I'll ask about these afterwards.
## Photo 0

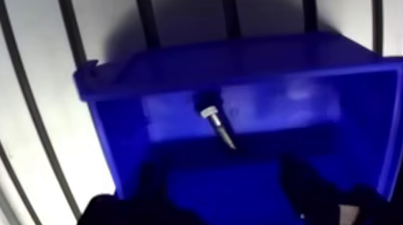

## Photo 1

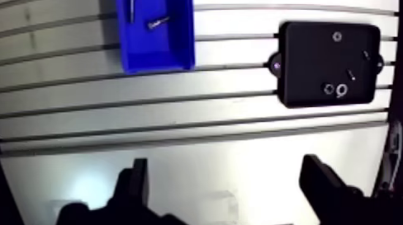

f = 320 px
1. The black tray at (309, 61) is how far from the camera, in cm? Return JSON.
{"result_cm": 53.0}
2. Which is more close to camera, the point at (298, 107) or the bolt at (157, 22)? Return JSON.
{"result": "bolt at (157, 22)"}
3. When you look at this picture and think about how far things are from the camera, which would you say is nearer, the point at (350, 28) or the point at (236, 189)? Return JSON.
{"result": "point at (350, 28)"}
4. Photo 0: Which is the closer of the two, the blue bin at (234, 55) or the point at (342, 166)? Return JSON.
{"result": "blue bin at (234, 55)"}
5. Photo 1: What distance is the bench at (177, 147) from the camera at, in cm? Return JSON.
{"result_cm": 55.7}
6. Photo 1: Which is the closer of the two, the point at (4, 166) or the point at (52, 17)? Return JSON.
{"result": "point at (52, 17)"}
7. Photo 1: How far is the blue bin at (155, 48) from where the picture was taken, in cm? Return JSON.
{"result_cm": 49.3}
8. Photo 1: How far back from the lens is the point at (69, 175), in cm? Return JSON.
{"result_cm": 55.0}
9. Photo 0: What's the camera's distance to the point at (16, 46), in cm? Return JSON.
{"result_cm": 19.4}
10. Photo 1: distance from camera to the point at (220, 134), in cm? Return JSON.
{"result_cm": 56.7}
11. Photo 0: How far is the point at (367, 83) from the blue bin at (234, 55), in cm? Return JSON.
{"result_cm": 7.8}
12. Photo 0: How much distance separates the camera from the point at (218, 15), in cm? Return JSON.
{"result_cm": 18.5}
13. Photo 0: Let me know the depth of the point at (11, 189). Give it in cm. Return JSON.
{"result_cm": 24.7}
